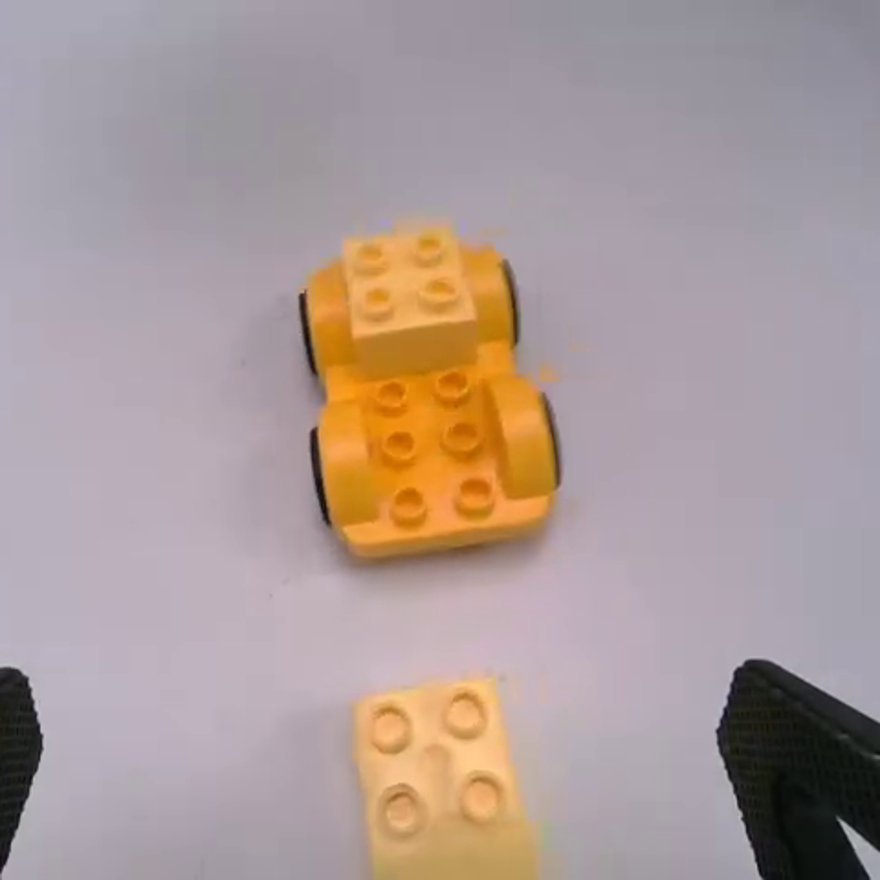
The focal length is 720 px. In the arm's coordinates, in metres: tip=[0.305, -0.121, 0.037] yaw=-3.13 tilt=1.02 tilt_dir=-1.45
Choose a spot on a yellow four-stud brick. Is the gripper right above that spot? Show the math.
Yellow four-stud brick: pixel (444, 842)
Going straight down, the gripper lands at: (433, 770)
Gap right in the picture ~ 0.002 m
Gap up in the picture ~ -0.013 m
Picture right, in the arm's axes = (cos(yaw), sin(yaw)) = (cos(-3.13), sin(-3.13)) = (-1.000, -0.012)
Picture up, in the arm's axes = (-sin(yaw), cos(yaw)) = (0.012, -1.000)
Move = gap right * picture right + gap up * picture up = 0.002 * (-1.000, -0.012) + (-0.013) * (0.012, -1.000) = (-0.002, 0.013) m
New position = tip + move = (0.305, -0.121) + (-0.002, 0.013) = (0.303, -0.108) m
Length of the move = sqrt((-0.002)**2 + 0.013**2) = 0.013 m
Lined up (within 0.02 m)? 0.013 < 0.02, so yes
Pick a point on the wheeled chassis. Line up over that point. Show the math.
Wheeled chassis: pixel (431, 420)
Going straight down, the gripper lands at: (433, 770)
Gap right in the picture ~ 0.004 m
Gap up in the picture ~ 0.081 m
Picture right, in the arm's axes = (cos(yaw), sin(yaw)) = (cos(-3.13), sin(-3.13)) = (-1.000, -0.012)
Picture up, in the arm's axes = (-sin(yaw), cos(yaw)) = (0.012, -1.000)
Move = gap right * picture right + gap up * picture up = 0.004 * (-1.000, -0.012) + 0.081 * (0.012, -1.000) = (-0.003, -0.081) m
New position = tip + move = (0.305, -0.121) + (-0.003, -0.081) = (0.302, -0.202) m
Length of the move = sqrt((-0.003)**2 + (-0.081)**2) = 0.081 m
Lined up before the move (within 0.02 m)? 0.081 >= 0.02, so no
